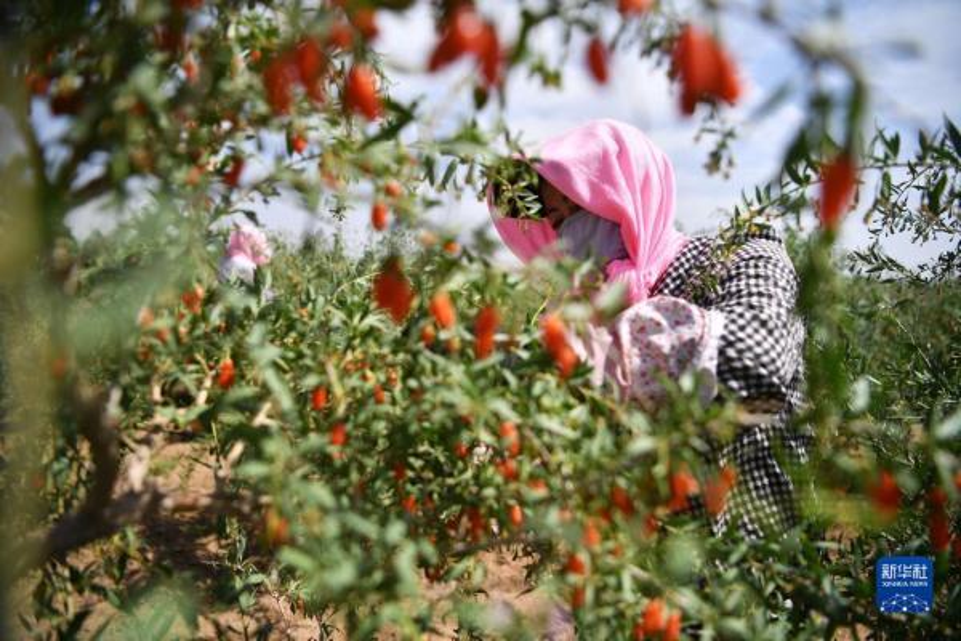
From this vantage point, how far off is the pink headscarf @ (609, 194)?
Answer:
~6.2 feet.
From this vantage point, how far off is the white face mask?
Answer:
~6.5 feet.
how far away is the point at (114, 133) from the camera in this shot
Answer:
~3.7 feet.
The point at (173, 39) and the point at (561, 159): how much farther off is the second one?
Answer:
~2.5 feet.
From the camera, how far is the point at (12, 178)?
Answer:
~3.8 feet.
